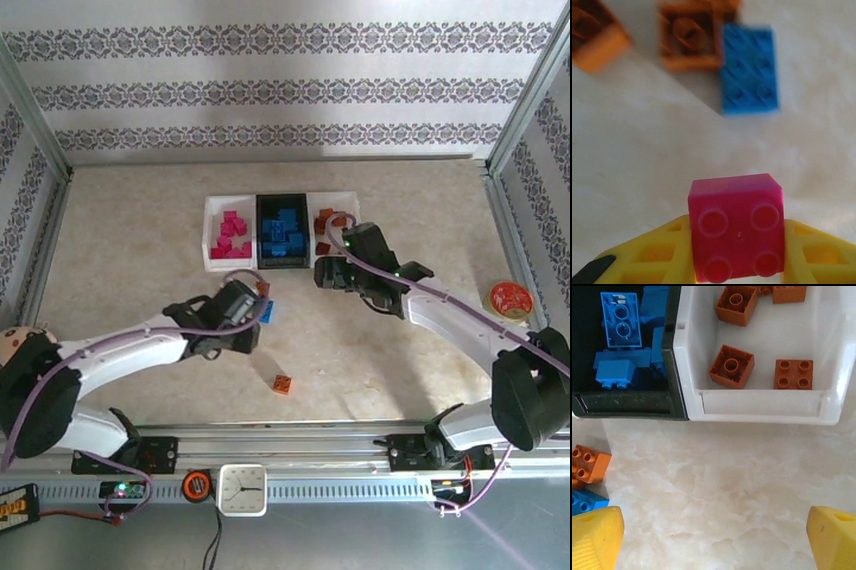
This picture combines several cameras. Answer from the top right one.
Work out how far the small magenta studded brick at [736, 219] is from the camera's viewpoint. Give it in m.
0.074 m

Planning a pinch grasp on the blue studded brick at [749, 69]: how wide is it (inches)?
1.2 in

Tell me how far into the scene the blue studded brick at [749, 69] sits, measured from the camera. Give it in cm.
13.2 cm

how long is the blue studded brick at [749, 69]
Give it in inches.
1.9 in

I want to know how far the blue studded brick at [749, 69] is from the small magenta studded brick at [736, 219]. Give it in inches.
3.4 in

